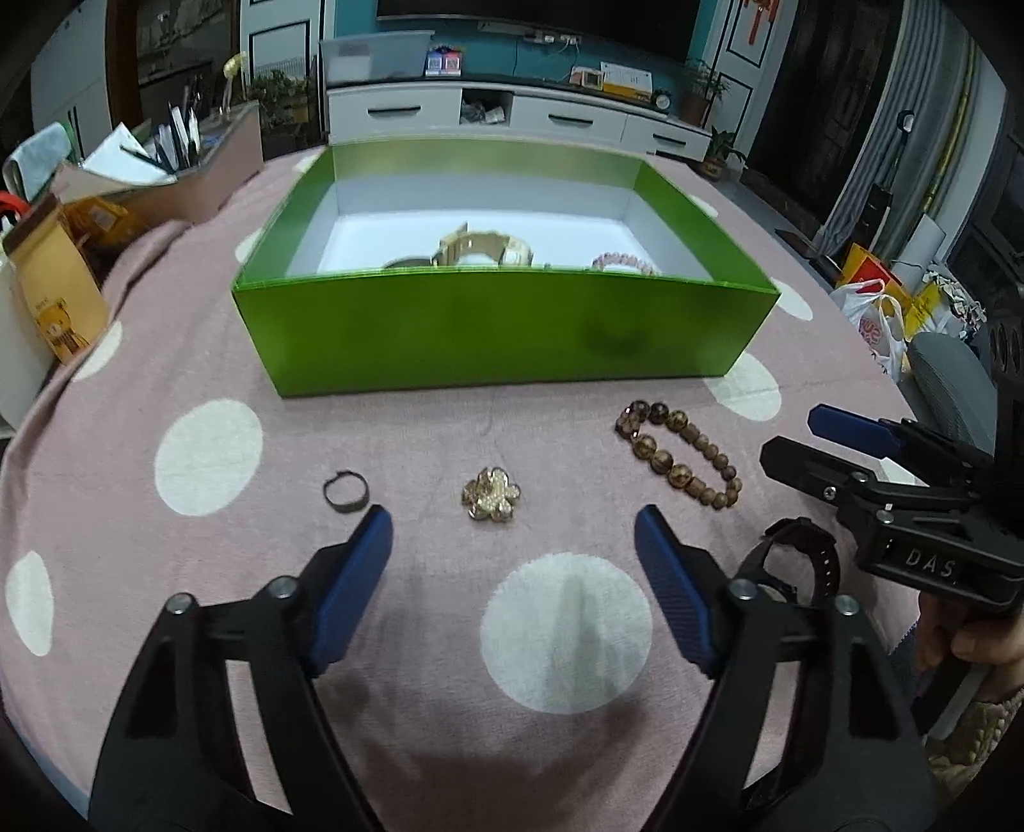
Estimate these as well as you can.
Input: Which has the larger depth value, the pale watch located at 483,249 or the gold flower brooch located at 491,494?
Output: the pale watch
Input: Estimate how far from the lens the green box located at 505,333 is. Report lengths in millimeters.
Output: 175 mm
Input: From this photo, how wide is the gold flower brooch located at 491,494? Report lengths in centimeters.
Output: 2.3 cm
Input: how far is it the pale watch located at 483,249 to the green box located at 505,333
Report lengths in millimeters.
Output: 105 mm
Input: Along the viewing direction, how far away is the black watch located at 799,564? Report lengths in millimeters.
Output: 161 mm
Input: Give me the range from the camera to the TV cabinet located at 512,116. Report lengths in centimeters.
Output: 146.5 cm
